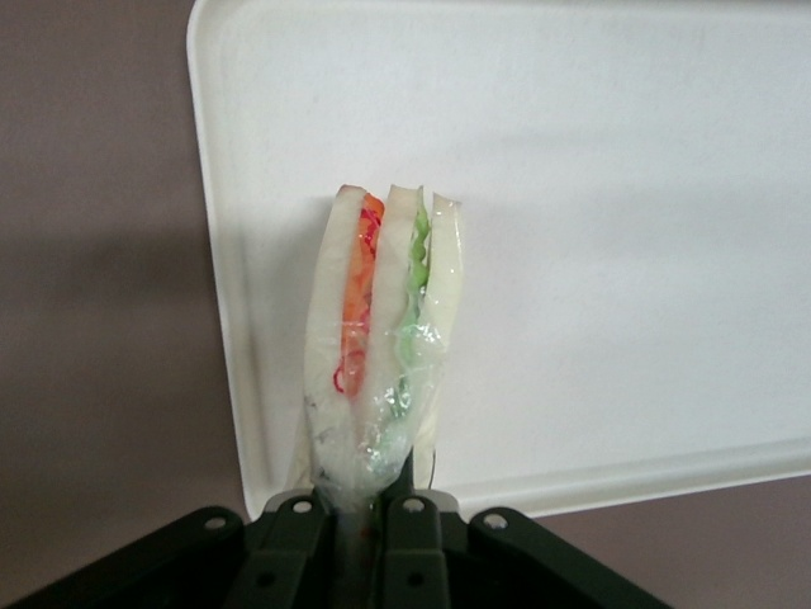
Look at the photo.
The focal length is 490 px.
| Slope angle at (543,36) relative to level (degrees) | 0 degrees |
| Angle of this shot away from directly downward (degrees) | 17 degrees |
